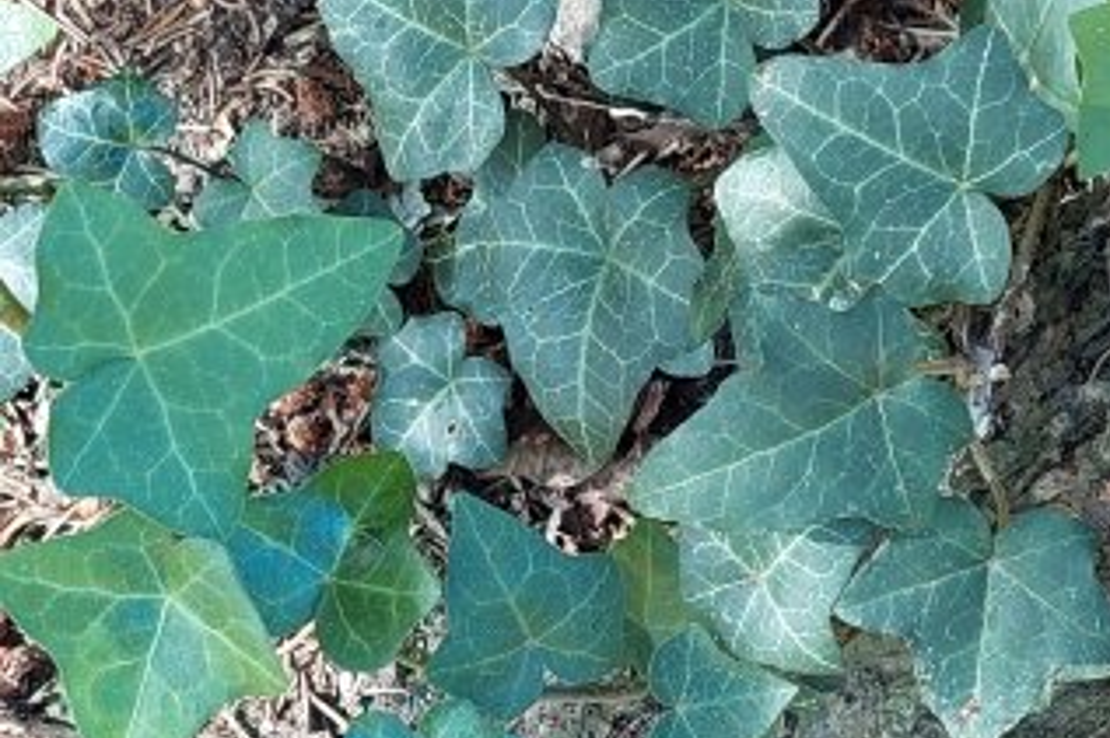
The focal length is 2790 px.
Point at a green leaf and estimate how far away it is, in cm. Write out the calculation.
Pixel: (183, 344)
Opposite edges: (50, 449), (390, 225)
Apparent span = sqrt((390 - 50)^2 + (449 - 225)^2) = 407 px
True span ≈ 6.6 cm
Distance = focal length * true span / apparent span = 2790 * 6.6 / 407 = 45.2 cm
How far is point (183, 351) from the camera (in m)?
0.455
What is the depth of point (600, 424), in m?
0.566
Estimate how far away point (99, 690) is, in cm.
48.2
